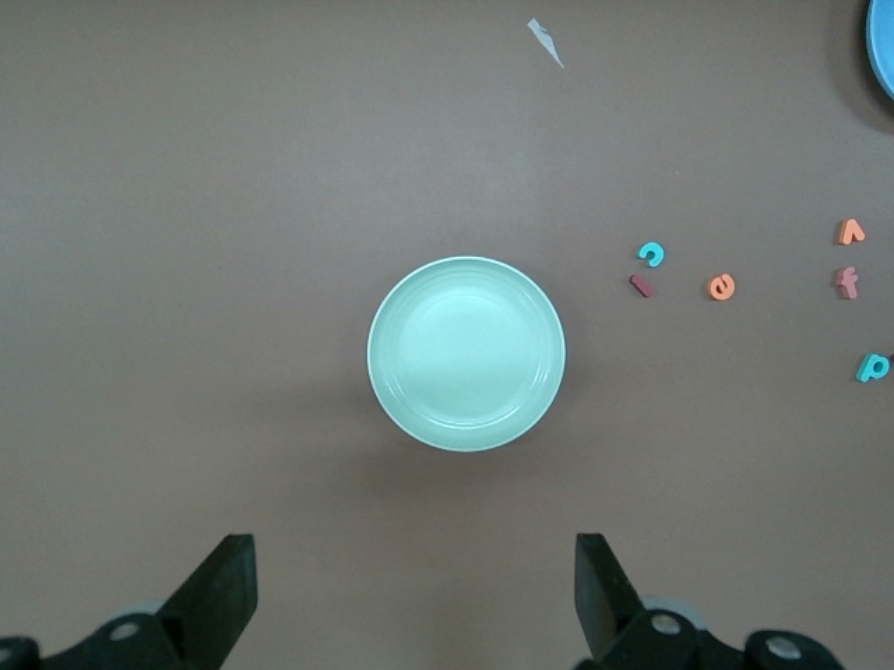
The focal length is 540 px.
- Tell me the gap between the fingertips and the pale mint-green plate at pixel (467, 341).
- That's about 39.9 cm.
